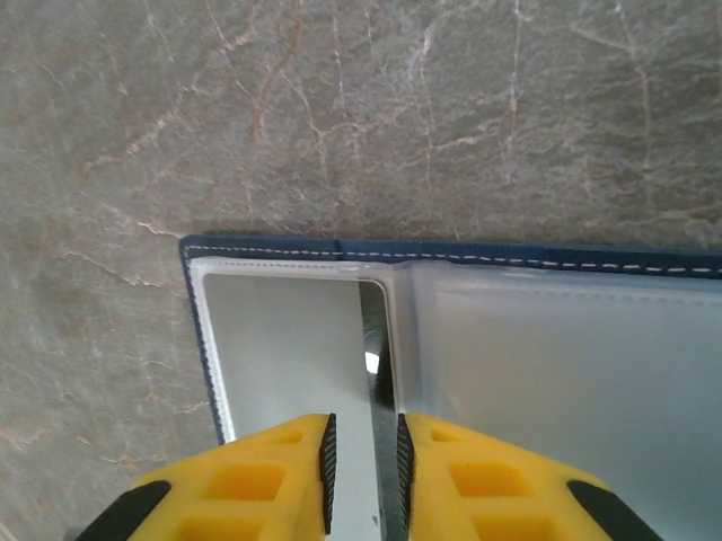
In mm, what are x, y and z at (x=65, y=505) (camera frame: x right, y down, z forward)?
(-185, 148, 270)

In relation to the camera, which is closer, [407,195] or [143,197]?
[407,195]

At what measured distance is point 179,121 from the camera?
0.123 metres

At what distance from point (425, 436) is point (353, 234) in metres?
0.046

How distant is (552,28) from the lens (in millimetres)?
71

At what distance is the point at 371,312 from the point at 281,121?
50mm

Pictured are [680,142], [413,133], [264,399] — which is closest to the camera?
[680,142]

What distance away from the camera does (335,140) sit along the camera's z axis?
98 mm

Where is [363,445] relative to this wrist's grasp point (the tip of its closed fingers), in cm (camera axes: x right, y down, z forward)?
(-0.1, 1.0, 1.7)

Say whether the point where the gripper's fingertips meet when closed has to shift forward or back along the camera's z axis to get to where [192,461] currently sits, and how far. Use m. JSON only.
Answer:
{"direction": "back", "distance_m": 0.024}

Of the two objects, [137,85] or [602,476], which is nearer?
[602,476]

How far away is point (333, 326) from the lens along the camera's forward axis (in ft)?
0.344

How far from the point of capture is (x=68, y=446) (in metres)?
0.241

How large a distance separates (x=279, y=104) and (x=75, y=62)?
0.088 m

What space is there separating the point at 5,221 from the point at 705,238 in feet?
0.854

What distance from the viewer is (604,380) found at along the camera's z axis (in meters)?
0.080

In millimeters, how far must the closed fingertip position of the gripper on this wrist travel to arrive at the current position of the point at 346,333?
23

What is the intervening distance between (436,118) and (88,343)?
18.3cm

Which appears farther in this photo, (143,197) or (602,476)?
(143,197)

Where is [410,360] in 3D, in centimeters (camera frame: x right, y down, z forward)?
(1.0, 2.0, 9.7)

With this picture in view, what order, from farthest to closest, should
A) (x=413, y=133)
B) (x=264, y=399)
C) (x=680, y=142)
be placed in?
(x=264, y=399) → (x=413, y=133) → (x=680, y=142)

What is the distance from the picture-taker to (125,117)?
0.135 meters

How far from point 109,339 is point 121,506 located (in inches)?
5.59

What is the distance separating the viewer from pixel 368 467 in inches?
4.37

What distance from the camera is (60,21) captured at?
0.459 ft

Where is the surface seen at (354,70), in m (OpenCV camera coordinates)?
(-0.002, -0.041, 0.091)

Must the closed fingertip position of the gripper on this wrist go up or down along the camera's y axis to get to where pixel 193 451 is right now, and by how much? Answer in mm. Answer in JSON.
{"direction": "down", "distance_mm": 36}
